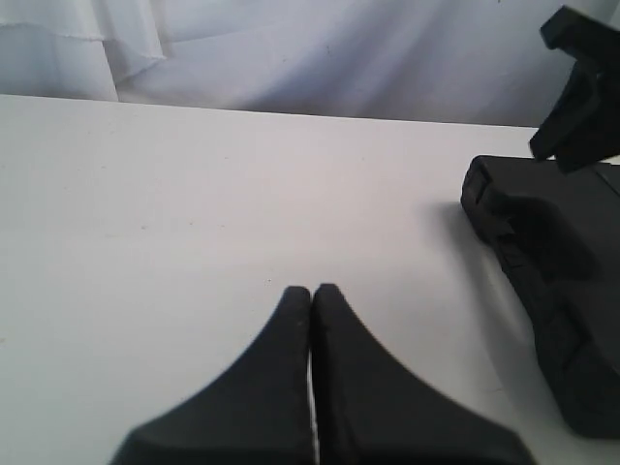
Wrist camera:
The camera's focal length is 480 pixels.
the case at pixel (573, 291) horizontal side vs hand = right
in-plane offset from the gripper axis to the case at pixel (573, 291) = right 0.169 m, then down 0.085 m
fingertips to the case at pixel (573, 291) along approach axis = 0.172 m
